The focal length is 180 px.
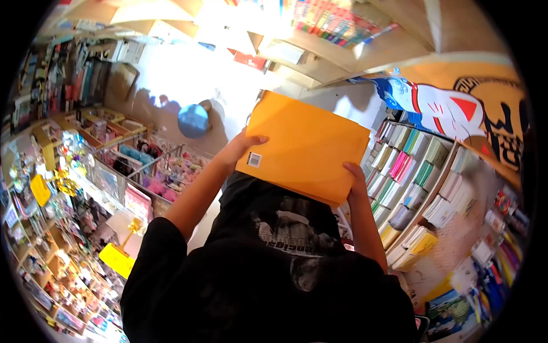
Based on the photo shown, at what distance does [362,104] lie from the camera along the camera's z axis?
124.6 cm

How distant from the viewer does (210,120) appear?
1420 mm

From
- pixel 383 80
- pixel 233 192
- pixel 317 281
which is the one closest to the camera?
pixel 317 281

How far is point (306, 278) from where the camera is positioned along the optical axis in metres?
0.206

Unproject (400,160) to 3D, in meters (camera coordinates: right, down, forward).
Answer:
(0.942, -0.090, 0.970)

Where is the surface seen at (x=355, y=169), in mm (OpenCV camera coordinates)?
(221, -10, 398)

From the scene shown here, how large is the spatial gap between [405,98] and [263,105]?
77.8 centimetres

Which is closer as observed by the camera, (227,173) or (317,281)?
(317,281)

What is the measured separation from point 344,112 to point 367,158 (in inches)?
20.67

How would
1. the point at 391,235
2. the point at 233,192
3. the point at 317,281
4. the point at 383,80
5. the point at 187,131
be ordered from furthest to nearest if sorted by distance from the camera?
the point at 187,131
the point at 391,235
the point at 383,80
the point at 233,192
the point at 317,281

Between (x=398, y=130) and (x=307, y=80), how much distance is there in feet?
2.745

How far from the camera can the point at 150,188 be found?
783mm

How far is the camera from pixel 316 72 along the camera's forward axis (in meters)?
0.777

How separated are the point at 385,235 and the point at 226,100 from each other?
5.065 feet

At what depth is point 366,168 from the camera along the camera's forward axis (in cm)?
153.8

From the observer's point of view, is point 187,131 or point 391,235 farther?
point 187,131

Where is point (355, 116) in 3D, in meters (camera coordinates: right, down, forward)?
(0.752, -0.484, 1.302)

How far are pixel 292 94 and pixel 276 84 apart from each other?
151mm

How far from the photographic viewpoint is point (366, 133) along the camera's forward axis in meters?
0.393

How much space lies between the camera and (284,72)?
1163 millimetres

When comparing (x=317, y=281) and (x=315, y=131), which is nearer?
(x=317, y=281)

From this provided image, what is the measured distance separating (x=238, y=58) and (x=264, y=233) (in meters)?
1.123

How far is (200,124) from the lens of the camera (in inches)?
48.41
